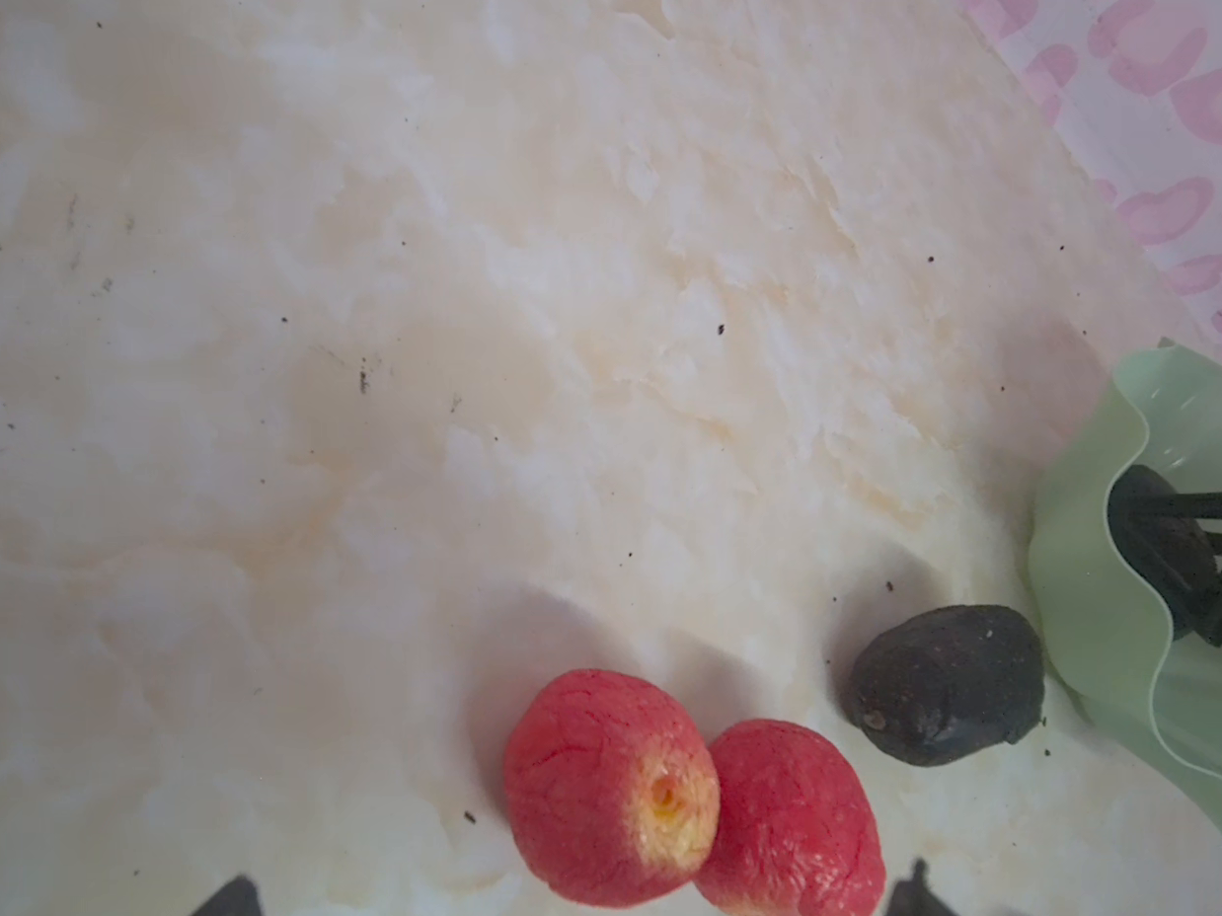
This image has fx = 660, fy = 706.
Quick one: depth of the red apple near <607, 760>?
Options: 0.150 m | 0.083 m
0.150 m
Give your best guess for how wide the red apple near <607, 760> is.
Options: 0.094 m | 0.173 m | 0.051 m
0.051 m
